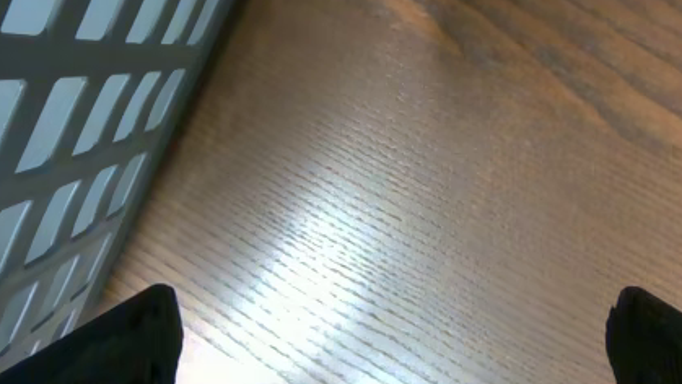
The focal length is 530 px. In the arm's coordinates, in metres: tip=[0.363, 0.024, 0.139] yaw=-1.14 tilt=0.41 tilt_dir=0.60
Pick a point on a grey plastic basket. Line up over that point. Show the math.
Grey plastic basket: at (21, 101)
Going straight down, the gripper lands at: (410, 186)
Offset right in the image ≈ -0.080 m
Offset up in the image ≈ 0.038 m
Image right, in the arm's axes = (cos(yaw), sin(yaw)) = (cos(-1.14), sin(-1.14)) = (0.418, -0.909)
Image up, in the arm's axes = (-sin(yaw), cos(yaw)) = (0.909, 0.418)
Move = offset right × image right + offset up × image up = -0.080 × (0.418, -0.909) + 0.038 × (0.909, 0.418) = (0.001, 0.089) m
New position = tip + move = (0.363, 0.024) + (0.001, 0.089) = (0.364, 0.113) m
Length of the move = √(0.001² + 0.089²) = 0.089 m
Lined up before moving (within 0.02 m)? 0.089 ≥ 0.02, so no
